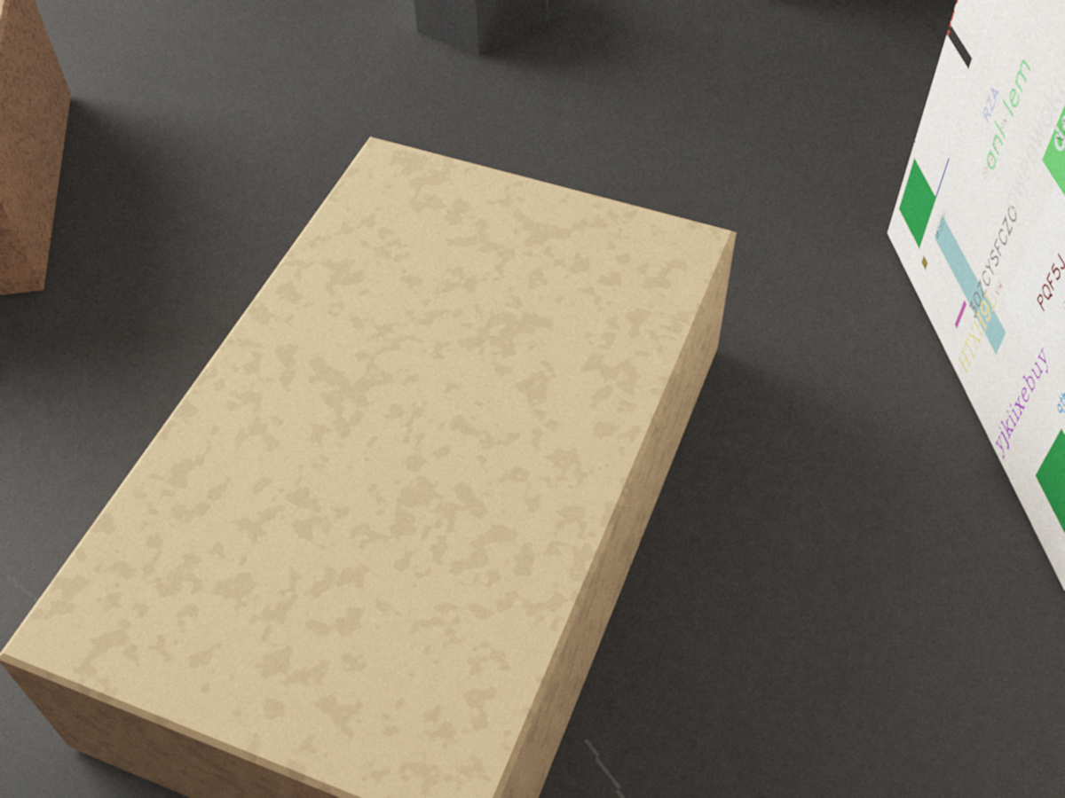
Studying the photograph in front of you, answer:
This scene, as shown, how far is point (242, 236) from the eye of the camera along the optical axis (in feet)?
0.858

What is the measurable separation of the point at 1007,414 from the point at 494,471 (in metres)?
0.096

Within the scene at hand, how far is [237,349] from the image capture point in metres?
0.199

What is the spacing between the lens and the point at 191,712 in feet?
0.529

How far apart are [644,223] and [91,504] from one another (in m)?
0.111

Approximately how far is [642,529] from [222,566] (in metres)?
0.074

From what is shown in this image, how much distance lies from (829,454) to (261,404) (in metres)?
0.103

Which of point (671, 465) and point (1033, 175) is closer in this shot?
point (1033, 175)

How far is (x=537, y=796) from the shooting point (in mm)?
185

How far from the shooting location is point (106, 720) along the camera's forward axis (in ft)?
0.559

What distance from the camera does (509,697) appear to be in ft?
0.531

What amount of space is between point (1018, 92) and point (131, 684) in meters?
0.162

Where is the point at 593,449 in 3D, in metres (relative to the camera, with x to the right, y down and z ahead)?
(0.009, 0.008, 0.186)

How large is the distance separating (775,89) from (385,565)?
0.169 meters

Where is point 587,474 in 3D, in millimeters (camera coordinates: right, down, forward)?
(8, 11, 183)

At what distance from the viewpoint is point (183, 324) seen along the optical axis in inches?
9.70

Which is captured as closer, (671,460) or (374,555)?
(374,555)

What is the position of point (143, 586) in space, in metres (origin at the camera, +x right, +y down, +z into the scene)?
(-0.055, 0.026, 0.173)

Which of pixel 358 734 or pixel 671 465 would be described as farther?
pixel 671 465

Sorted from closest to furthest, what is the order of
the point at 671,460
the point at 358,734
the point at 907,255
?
the point at 358,734
the point at 671,460
the point at 907,255

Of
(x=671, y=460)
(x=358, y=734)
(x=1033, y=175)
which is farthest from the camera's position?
(x=671, y=460)

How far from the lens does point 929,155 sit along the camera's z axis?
23.3 centimetres

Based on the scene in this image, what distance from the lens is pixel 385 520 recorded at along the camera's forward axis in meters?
0.179
